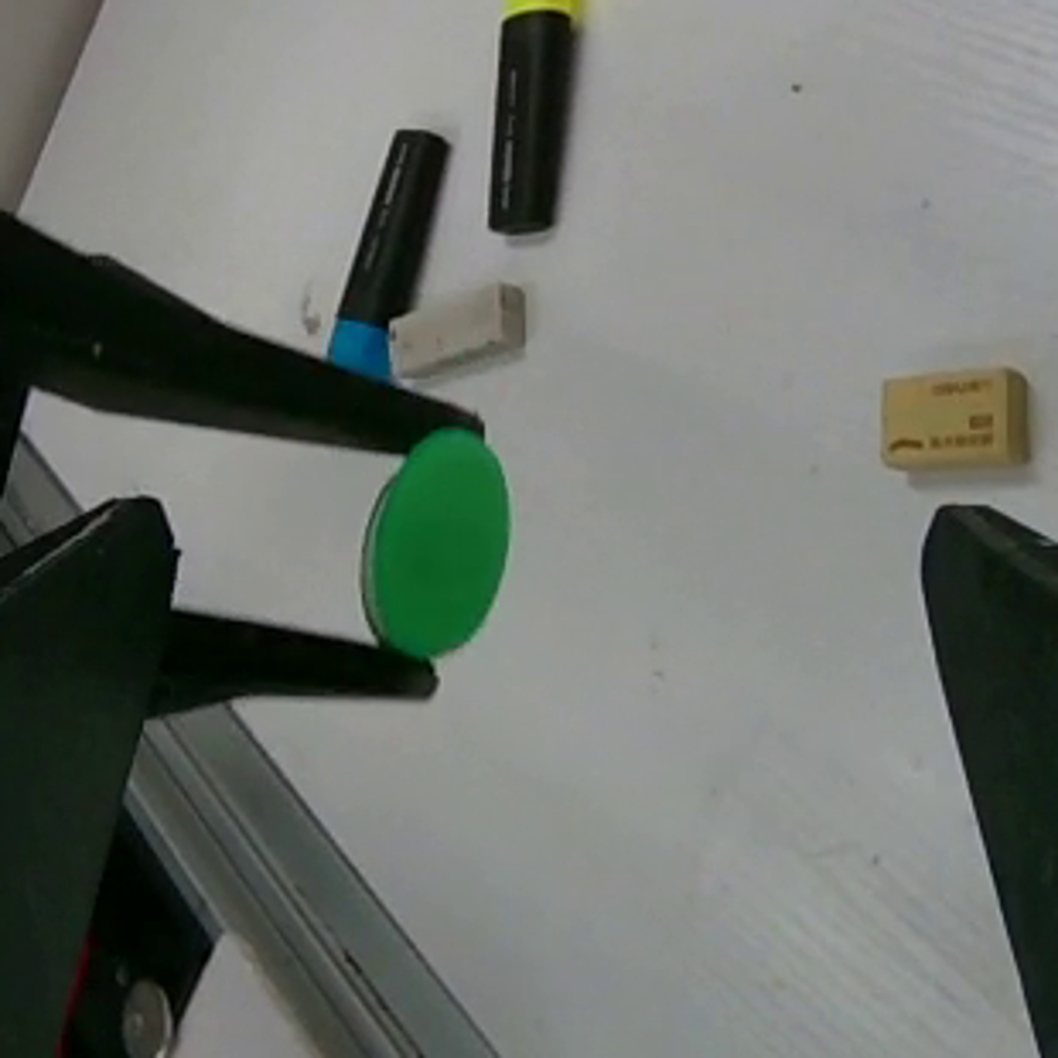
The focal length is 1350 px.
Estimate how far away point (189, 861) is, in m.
0.491
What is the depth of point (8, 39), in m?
0.709
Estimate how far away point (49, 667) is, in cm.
11.5
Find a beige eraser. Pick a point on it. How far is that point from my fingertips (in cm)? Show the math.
Where the fingertips would meet: pixel (541, 531), depth ≈ 14.9 cm
Beige eraser: pixel (943, 418), depth ≈ 31.9 cm
Ahead = object depth − fingertip depth = 31.9 − 14.9 = 17.0 cm
Right of the fingertips ≈ 9.5 cm
Down from the fingertips ≈ -0.3 cm
Straight-line distance = √(ahead² + right² + down²) = √(17.0² + 9.5² + (-0.3)²) = 19.5 cm
